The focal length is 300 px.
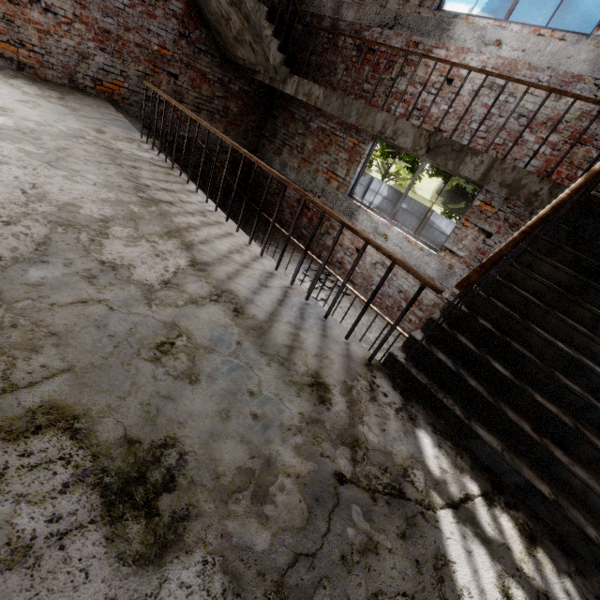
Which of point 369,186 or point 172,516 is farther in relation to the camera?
point 369,186

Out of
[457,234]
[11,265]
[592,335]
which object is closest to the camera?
[11,265]

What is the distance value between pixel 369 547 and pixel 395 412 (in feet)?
2.88

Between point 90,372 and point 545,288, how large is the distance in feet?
11.2

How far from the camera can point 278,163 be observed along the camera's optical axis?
8539 mm

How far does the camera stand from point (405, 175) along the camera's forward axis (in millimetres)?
25250

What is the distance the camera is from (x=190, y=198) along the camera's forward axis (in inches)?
147

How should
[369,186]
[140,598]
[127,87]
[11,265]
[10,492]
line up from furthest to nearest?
[369,186] > [127,87] > [11,265] > [10,492] > [140,598]

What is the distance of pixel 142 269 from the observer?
7.48 ft

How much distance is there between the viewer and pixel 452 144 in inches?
159

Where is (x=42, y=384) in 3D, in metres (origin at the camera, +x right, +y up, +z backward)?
(-1.17, -0.38, -1.36)

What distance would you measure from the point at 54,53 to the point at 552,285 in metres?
8.35

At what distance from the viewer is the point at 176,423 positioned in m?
1.45

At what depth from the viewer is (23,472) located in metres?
1.10

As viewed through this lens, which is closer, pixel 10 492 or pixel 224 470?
pixel 10 492

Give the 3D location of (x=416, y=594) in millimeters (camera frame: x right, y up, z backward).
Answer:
(491, -1239, -1261)

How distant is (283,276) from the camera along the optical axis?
3041 mm

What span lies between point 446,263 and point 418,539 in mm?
5233

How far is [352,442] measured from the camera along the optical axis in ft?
5.73

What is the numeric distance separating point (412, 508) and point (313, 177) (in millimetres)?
7508

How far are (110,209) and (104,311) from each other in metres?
1.45

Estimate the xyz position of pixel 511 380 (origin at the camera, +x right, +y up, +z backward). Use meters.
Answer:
(1.54, -0.58, -2.19)

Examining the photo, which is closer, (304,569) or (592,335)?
(304,569)
